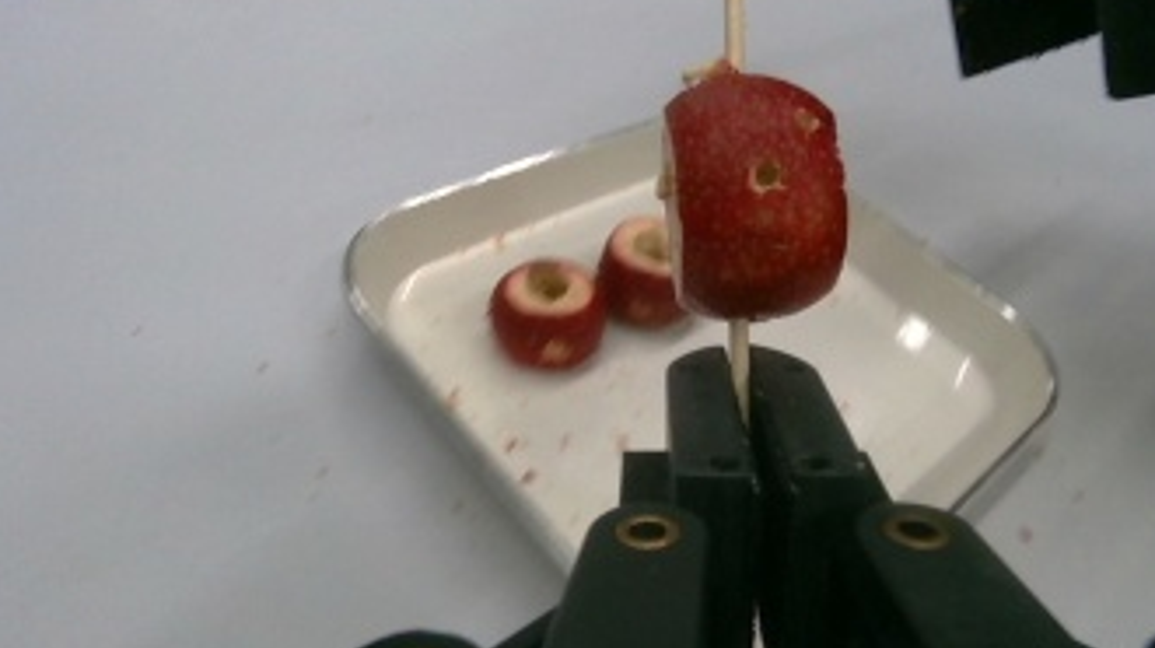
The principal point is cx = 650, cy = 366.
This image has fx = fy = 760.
Where is the red cored fruit slice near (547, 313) located with respect to the camera? Answer as x, y, z in centimeters, with axes x forward, y right, z up.
=> (18.2, -2.5, 1.3)
